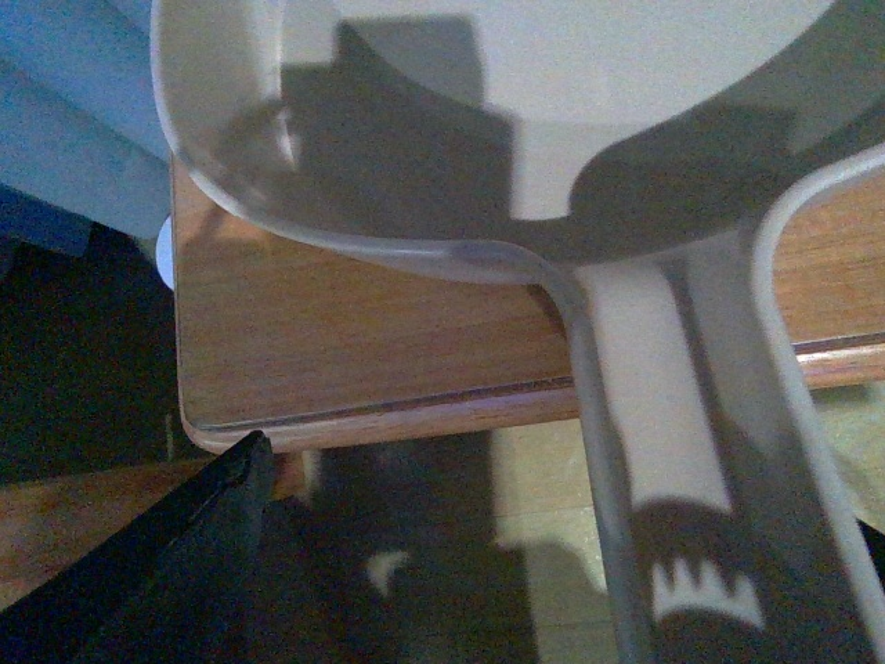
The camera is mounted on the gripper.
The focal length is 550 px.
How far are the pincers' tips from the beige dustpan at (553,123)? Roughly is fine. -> roughly 11 centimeters
